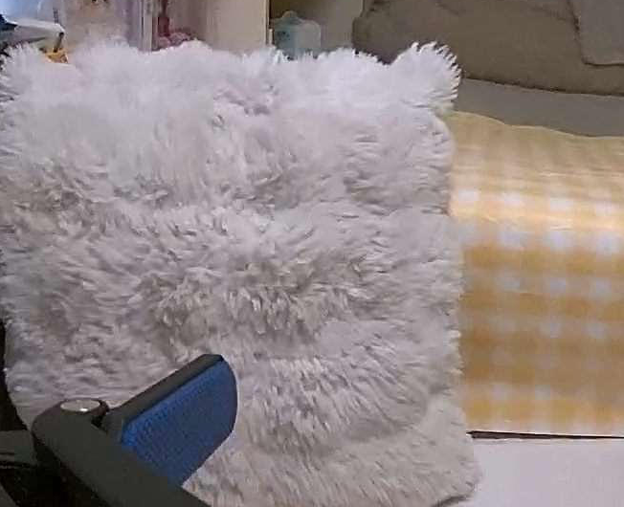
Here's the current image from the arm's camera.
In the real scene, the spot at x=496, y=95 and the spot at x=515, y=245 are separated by 104.5cm, point to point.
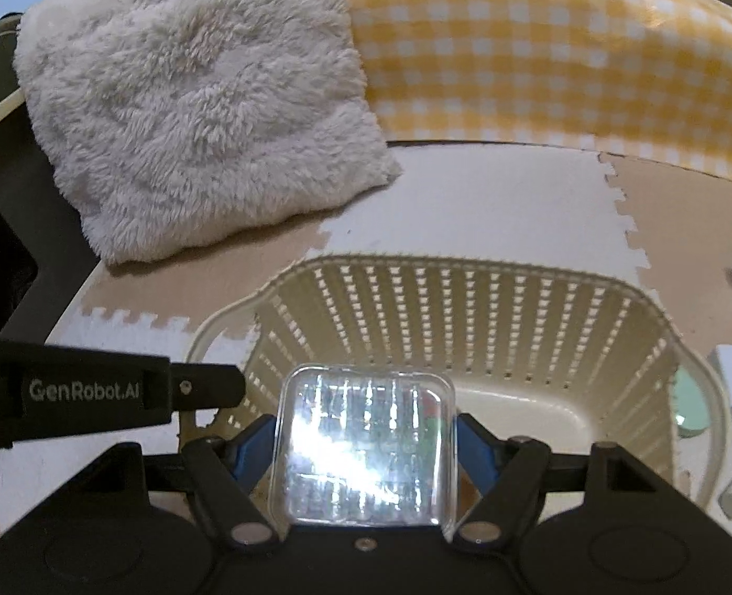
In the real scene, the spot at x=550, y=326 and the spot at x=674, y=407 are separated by 7.6cm, point to point.
